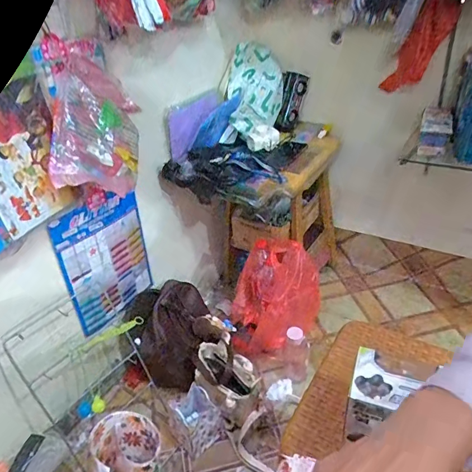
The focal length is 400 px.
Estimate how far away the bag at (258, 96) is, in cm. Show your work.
Edges: (259, 43), (251, 150)
Actual size ≈ 30.6 cm
Apparent size = √((259 − 251)² + (150 − 43)²) = 107 px
Distance from the camera = focal length × actual size ÷ apparent size = 400 × 30.6 ÷ 107 = 114.4 cm
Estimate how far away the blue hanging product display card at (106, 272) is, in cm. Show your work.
Edges: (74, 208), (113, 319)
Actual size ≈ 29.8 cm
Apparent size = √((113 − 74)² + (319 − 208)²) = 118 px
Distance from the camera = focal length × actual size ÷ apparent size = 400 × 29.8 ÷ 118 = 101.0 cm
